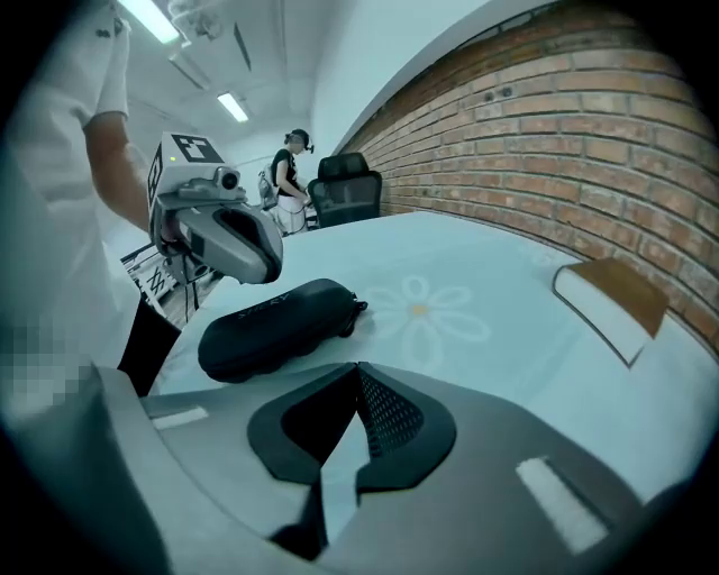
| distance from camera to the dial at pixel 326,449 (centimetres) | not in view |
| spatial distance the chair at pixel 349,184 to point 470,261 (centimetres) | 100.1 |
